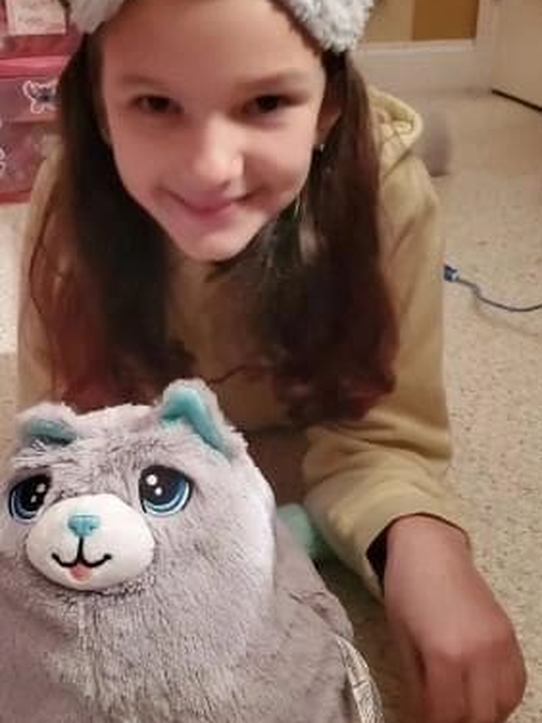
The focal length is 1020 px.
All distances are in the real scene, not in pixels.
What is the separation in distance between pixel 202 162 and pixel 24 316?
0.27m

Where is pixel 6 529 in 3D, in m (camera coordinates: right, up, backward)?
(-0.13, -0.08, -0.48)

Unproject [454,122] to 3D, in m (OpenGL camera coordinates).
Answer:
(0.35, 0.46, -1.99)

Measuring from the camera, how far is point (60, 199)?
2.28ft

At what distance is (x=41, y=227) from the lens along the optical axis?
2.38 ft

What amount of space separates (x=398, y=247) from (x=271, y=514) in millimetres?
254

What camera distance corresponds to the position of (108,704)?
46cm

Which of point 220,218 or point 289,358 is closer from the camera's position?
point 220,218

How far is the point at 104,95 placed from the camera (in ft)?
1.89

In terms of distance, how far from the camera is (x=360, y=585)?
700mm

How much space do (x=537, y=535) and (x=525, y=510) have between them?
0.03 m

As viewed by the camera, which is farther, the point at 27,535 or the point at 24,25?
the point at 24,25

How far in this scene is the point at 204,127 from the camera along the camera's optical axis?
53cm

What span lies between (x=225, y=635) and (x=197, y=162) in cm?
24

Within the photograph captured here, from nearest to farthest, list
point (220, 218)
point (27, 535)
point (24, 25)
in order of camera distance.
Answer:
point (27, 535)
point (220, 218)
point (24, 25)

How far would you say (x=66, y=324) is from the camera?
713mm

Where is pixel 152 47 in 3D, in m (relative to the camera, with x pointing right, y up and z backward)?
(-0.06, 0.16, -0.52)

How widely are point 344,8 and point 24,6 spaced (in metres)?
1.05

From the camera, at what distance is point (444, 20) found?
89.0 inches

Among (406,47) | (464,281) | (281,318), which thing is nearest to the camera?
(281,318)

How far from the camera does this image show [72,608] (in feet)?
1.50

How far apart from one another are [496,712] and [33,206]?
0.46 metres

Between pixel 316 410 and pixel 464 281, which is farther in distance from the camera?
pixel 464 281
